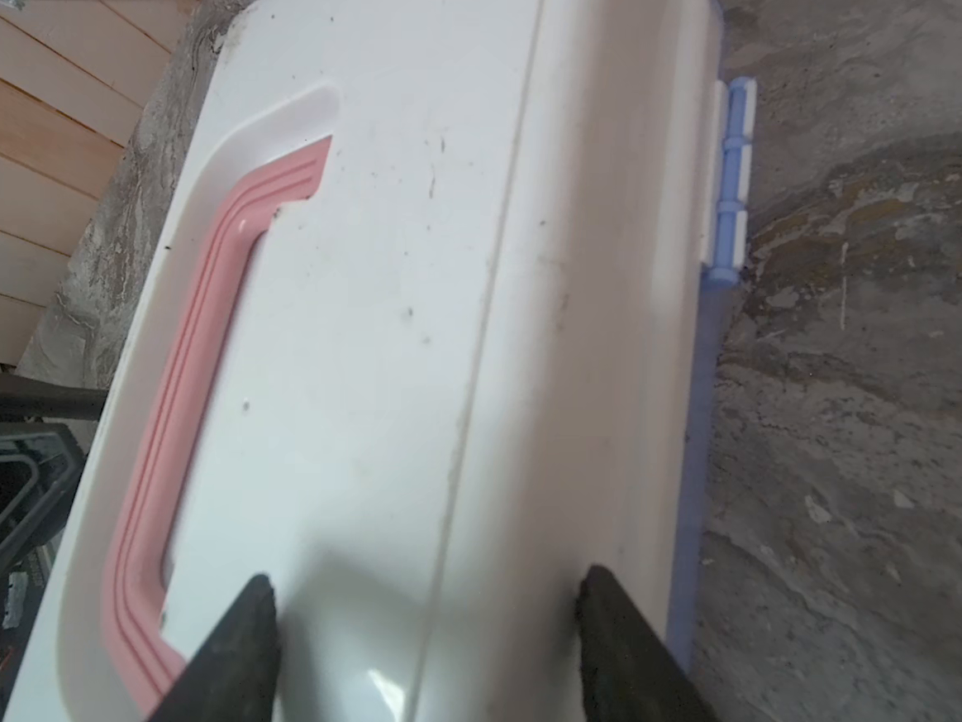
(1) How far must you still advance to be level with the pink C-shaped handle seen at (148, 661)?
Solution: About 14 millimeters
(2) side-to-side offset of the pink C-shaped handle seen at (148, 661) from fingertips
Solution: 58 millimeters left
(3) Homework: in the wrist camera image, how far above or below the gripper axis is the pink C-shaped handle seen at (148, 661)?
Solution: 38 millimeters down
